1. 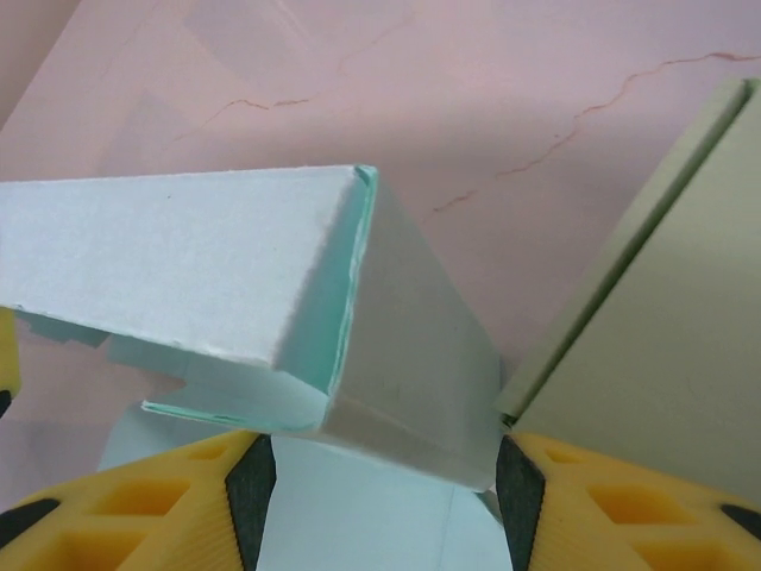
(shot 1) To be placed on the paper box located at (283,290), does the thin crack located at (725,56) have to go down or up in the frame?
down
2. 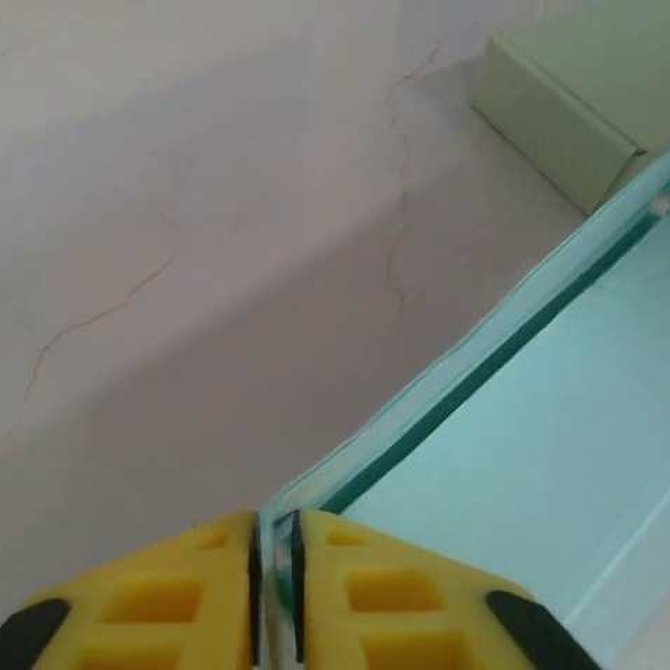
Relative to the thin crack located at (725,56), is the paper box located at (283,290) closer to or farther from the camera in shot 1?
closer
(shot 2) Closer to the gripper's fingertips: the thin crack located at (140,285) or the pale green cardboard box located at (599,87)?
the thin crack
